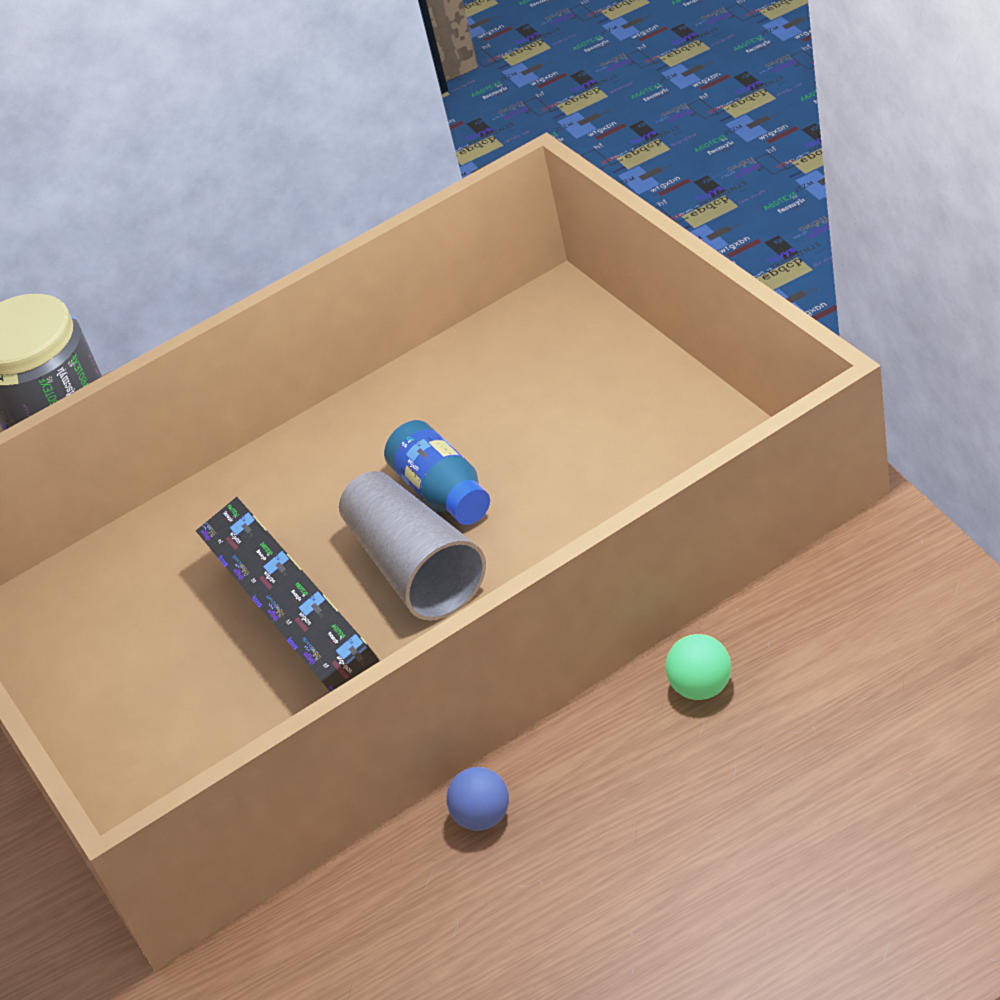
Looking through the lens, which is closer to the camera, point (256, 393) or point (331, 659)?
point (331, 659)

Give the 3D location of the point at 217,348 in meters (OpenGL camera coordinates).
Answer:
(-0.214, 0.115, -1.500)

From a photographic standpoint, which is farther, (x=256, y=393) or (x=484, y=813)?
(x=256, y=393)

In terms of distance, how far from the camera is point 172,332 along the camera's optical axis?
205.8 cm

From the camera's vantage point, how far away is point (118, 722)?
138.2 cm

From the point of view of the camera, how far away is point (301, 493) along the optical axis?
4.965 ft

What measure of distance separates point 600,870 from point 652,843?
3.7cm

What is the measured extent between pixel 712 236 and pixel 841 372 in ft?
4.364

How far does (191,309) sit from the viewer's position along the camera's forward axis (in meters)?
2.053

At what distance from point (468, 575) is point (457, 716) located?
0.158m

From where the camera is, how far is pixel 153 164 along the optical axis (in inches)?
76.17

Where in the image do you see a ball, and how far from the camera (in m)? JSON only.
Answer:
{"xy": [477, 798], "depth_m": 1.234}

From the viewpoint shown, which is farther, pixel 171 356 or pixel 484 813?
pixel 171 356

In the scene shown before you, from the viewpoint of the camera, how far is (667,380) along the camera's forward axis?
152.4 cm

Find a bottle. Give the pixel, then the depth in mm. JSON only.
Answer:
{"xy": [436, 471], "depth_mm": 1439}

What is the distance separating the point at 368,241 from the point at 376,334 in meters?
0.086

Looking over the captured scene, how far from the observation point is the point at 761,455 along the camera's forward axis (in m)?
1.298

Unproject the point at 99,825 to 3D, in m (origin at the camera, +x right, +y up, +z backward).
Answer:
(-0.267, -0.217, -1.320)

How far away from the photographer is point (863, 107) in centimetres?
180.8
